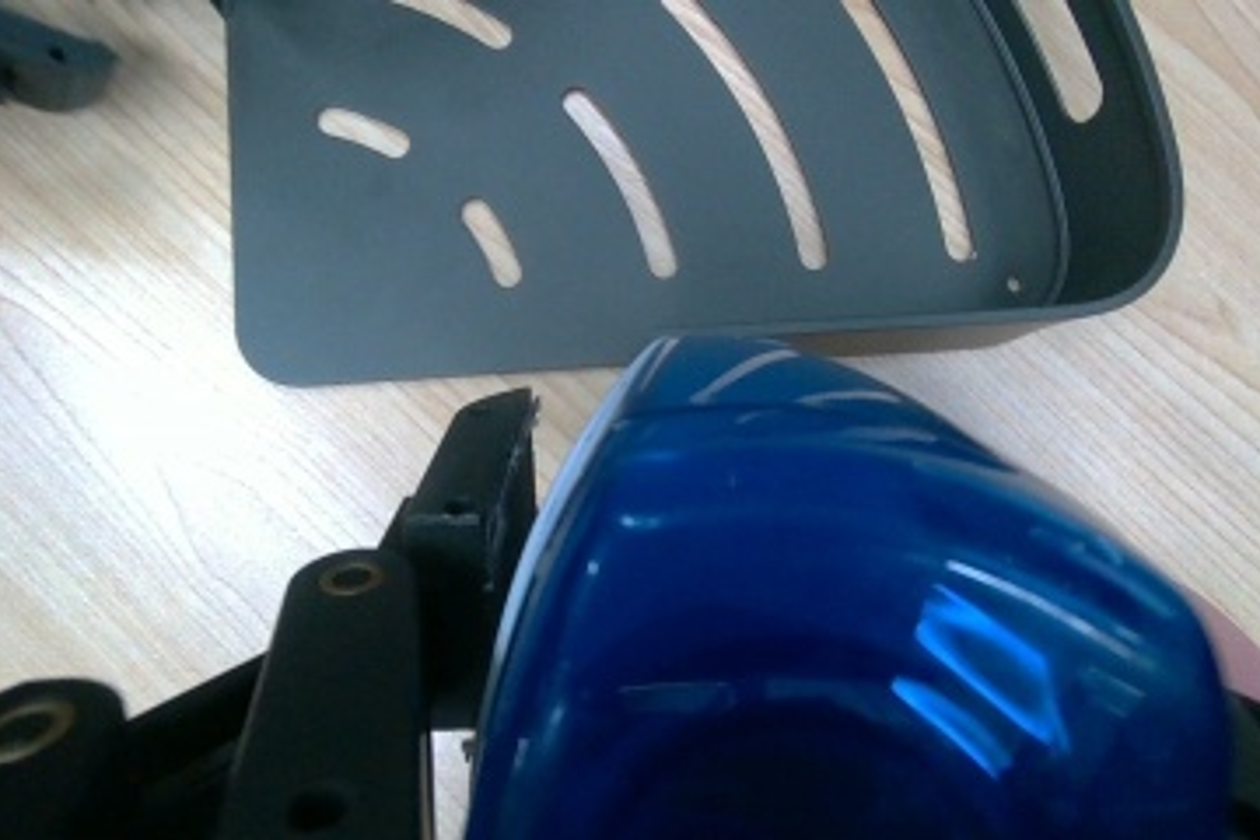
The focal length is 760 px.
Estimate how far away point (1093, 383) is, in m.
0.21
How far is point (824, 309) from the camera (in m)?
0.20
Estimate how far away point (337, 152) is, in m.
0.20
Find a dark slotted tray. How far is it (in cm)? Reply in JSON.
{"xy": [372, 302], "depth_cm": 19.8}
